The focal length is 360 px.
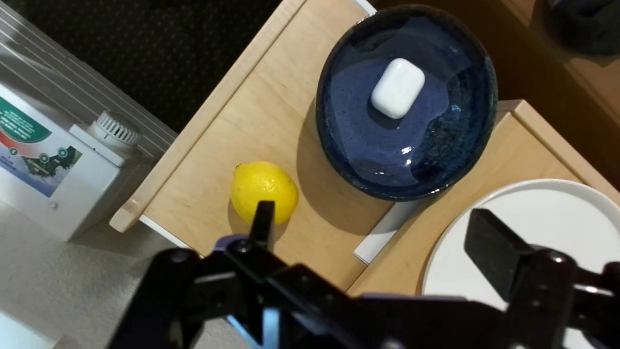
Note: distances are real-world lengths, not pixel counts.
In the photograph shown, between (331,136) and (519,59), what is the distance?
0.262m

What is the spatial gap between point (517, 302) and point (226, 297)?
0.271ft

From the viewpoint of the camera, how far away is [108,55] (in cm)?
99.1

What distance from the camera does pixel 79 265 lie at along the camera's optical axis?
0.480 meters

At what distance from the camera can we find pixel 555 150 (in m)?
0.396

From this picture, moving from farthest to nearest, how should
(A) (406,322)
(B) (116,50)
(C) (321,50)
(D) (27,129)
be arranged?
(B) (116,50), (D) (27,129), (C) (321,50), (A) (406,322)

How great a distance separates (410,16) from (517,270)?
0.929ft

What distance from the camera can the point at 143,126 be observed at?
727 millimetres

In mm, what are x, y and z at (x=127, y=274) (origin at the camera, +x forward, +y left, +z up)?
(531, 274, -146)

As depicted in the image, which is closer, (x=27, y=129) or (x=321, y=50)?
(x=321, y=50)

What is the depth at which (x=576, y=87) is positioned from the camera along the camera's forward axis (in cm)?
41.9

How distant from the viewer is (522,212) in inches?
15.97

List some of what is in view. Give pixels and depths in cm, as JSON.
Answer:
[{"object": "dark blue bowl", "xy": [372, 160], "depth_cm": 39.4}, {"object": "white block", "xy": [398, 88], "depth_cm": 36.9}, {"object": "raised rail", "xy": [203, 118], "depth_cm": 39.1}]

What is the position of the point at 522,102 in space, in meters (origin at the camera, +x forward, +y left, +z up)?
(0.376, -0.224, 0.079)

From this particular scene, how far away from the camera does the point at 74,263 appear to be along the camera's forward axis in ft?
1.563

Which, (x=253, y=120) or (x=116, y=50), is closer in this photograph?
(x=253, y=120)

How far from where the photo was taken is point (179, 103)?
103.3 centimetres

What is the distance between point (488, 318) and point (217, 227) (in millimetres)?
363
